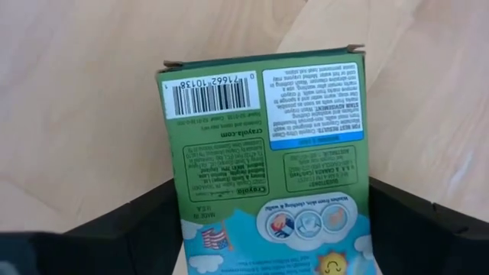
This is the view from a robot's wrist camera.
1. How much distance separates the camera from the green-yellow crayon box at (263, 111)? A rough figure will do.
Around 0.08 metres.
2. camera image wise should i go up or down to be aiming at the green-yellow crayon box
Up.
